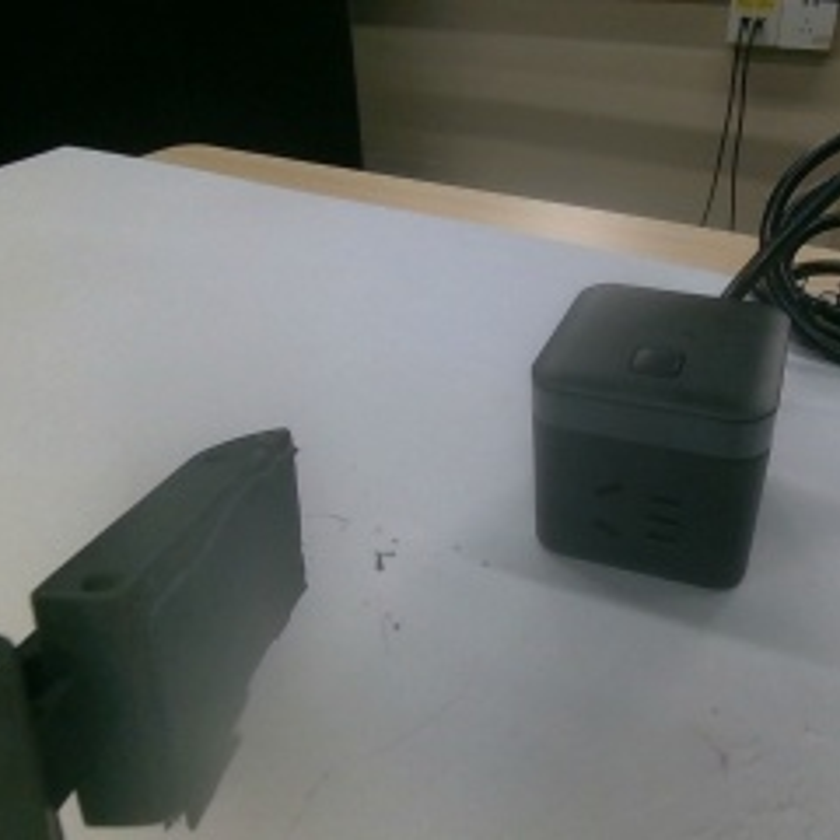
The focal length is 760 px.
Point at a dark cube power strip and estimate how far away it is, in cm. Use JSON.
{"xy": [656, 432], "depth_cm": 17.8}
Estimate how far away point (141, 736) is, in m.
0.065
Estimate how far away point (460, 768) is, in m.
0.162
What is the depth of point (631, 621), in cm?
19.3
